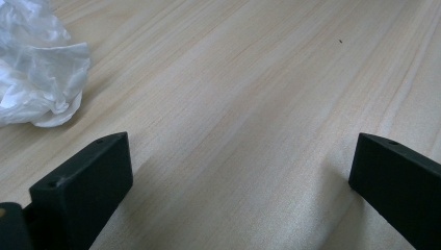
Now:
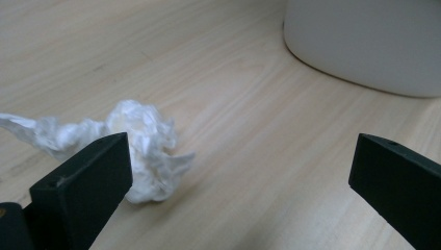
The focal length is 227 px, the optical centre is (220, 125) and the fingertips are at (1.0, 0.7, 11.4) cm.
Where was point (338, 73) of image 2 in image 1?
out of view
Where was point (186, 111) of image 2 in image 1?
[107, 22]
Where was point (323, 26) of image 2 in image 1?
out of view
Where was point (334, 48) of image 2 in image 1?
out of view
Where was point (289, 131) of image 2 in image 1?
[245, 34]
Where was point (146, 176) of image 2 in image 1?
[13, 87]
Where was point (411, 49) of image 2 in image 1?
out of view
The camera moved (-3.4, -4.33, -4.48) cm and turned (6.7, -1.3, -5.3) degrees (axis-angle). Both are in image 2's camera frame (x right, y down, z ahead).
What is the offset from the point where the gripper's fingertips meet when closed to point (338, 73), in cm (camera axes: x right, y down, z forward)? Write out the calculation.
Match in image 1: out of view, so can't triangulate
Depth ≈ 21.5 cm
Right of the camera = (x - centre x) × depth / focal length = (338 - 220) × 21.5 / 227 = 11.2 cm
Down from the camera = (y - centre y) × depth / focal length = (73 - 125) × 21.5 / 227 = -4.9 cm
From the fingertips = (right, down, depth) - fingertips = (11.2, -4.9, 21.5) - (1.0, 0.7, 11.4) = (10.2, -5.6, 10.1) cm
If I closed now, would that point be between the fingertips? no
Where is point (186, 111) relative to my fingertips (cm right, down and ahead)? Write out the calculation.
Match in image 1: (107, 22)
Lens distortion: small
Without the rotation = (107, 22) rotated by (-6.7, 1.3, 5.3) degrees = (127, 44)
Parallax in y = 44 - 111 = -67 px
Pixels from centre = 44 - 125 = -81 px
Depth = (focal length × move down - pixels from centre × move ahead) / parallax = (227 × (-4.33) - (-81) × (-4.48)) / (-67) = (-982.91 - 362.88) / (-67) = -1345.79 / (-67) = 20.1 cm
Right of the camera = (x - centre x) × depth / focal length = (186 - 220) × 20.1 / 227 = -3.0 cm
Down from the camera = (y - centre y) × depth / focal length = (111 - 125) × 20.1 / 227 = -1.2 cm
From the fingertips = (right, down, depth) - fingertips = (-3.0, -1.2, 20.1) - (1.0, 0.7, 11.4) = (-4.0, -1.9, 8.7) cm
If I closed now, would that point be between the fingertips? no
